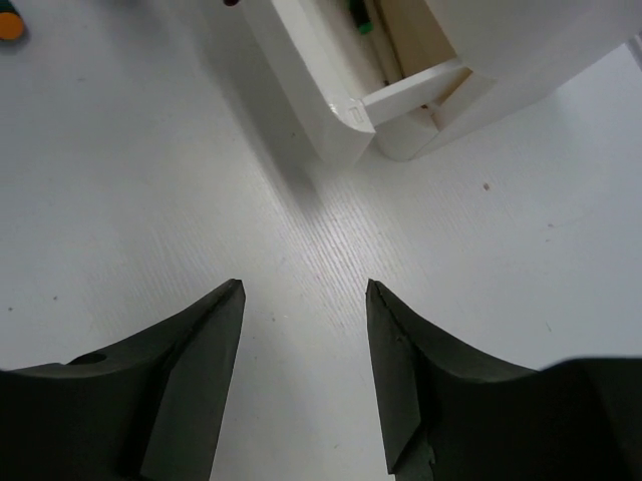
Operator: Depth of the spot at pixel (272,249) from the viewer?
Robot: About 34cm
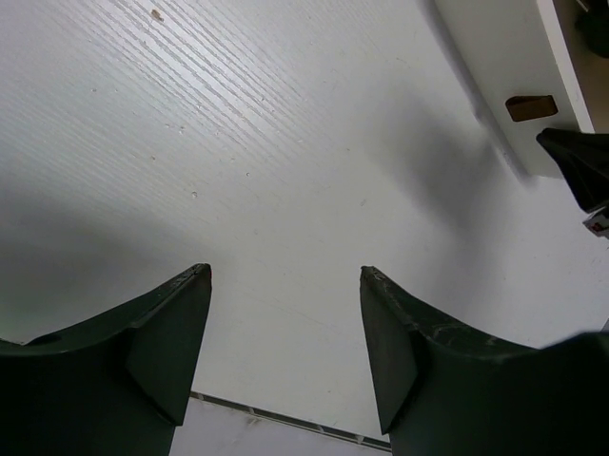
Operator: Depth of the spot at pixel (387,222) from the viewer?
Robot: About 34cm
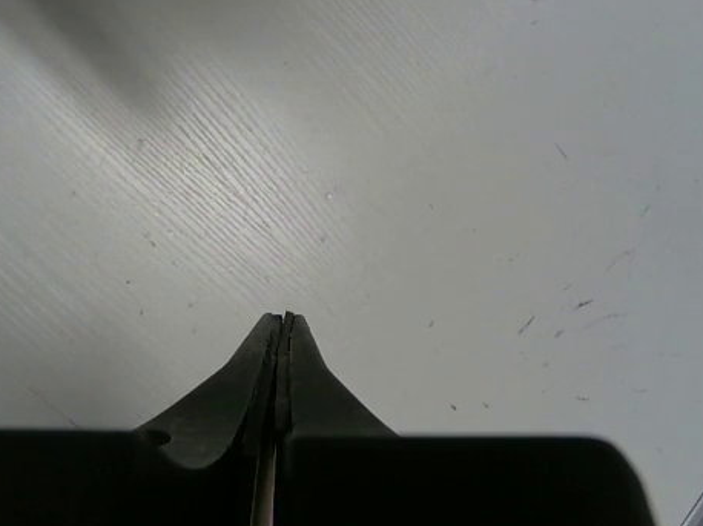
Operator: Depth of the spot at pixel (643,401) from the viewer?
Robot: About 41cm
